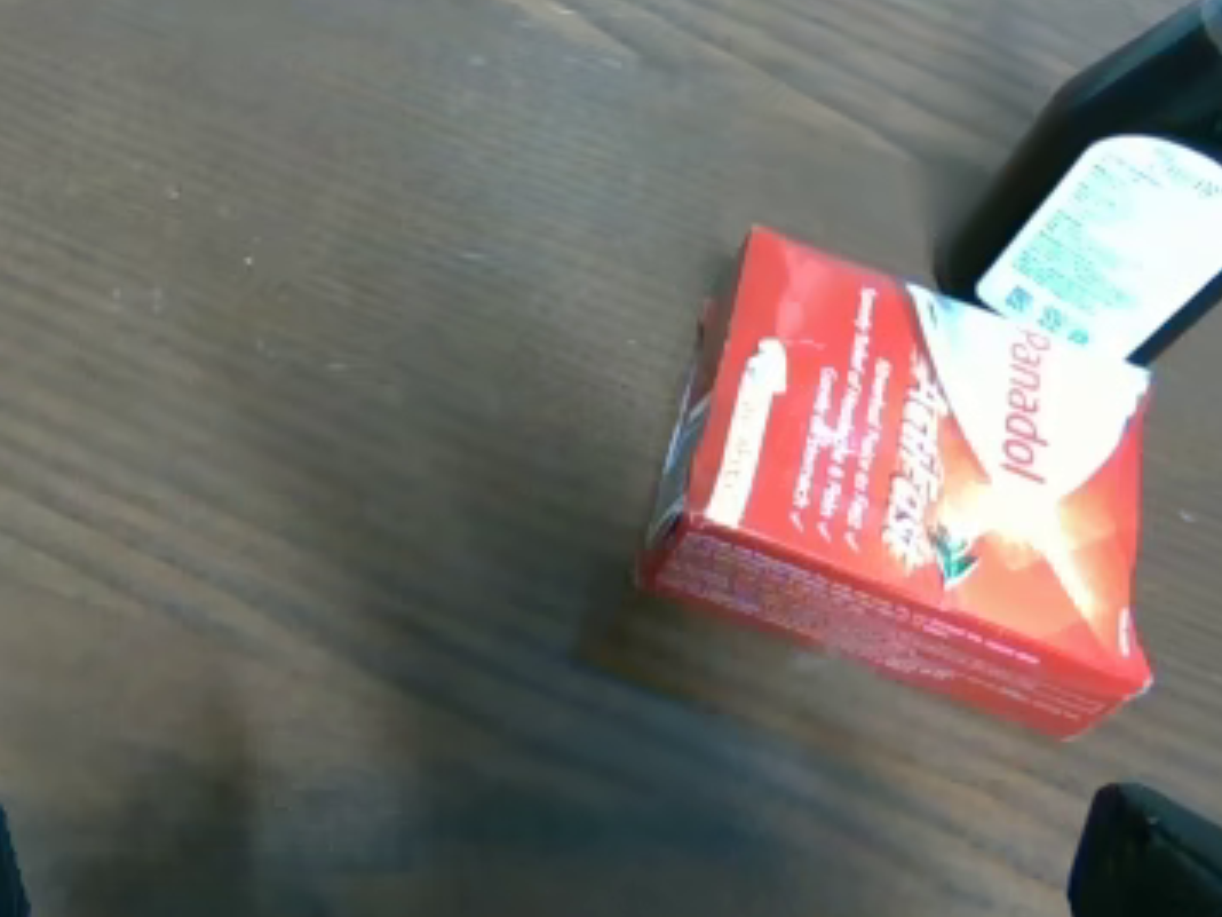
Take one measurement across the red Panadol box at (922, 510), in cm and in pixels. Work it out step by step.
Physical span: about 7.1 cm
Edge pixels: (868, 660), (993, 318)
Span in the image = sqrt((993 - 868)^2 + (660 - 318)^2) = 364 px
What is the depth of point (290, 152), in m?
0.252
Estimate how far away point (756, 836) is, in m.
0.194
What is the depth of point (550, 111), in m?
0.273
